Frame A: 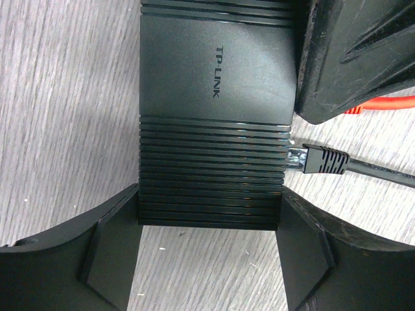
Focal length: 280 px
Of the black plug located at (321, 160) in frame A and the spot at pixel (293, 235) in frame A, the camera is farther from the black plug located at (321, 160) in frame A.
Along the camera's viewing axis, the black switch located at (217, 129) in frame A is 12 cm out.
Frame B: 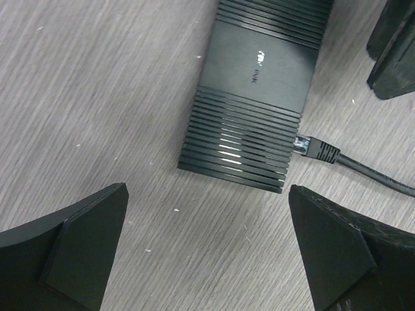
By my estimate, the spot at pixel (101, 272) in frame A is 9 cm from the camera.
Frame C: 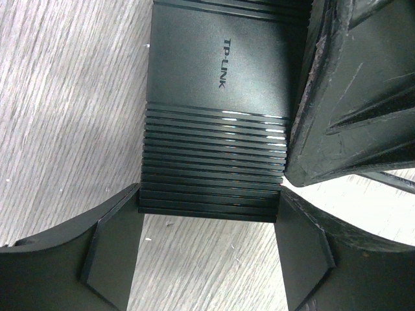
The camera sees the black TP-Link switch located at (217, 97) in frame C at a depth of 12 cm.
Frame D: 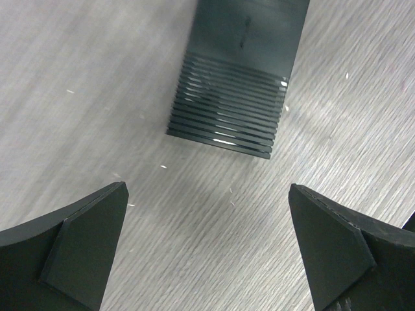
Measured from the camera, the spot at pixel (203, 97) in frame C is 12 cm away.
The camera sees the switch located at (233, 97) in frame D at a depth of 17 cm.
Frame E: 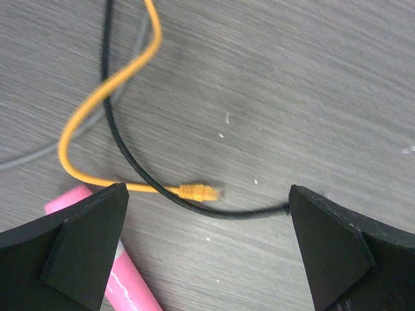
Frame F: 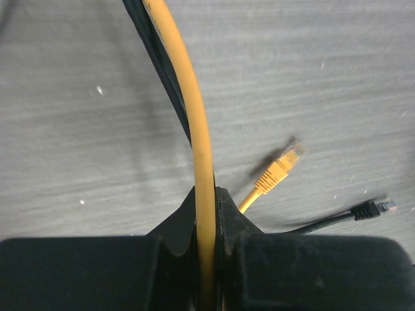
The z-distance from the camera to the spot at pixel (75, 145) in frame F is 15 cm.
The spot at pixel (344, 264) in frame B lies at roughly 9 cm from the camera.
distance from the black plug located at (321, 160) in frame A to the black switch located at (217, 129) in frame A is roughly 6 cm
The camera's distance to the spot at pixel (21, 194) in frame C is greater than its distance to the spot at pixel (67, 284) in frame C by 8 cm.
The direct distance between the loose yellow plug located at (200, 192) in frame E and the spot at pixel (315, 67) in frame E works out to 16 cm.
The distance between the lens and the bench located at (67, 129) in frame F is 15 cm.
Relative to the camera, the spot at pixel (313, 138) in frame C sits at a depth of 12 cm.
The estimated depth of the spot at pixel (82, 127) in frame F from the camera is 15 cm.
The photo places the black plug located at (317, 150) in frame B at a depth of 18 cm.
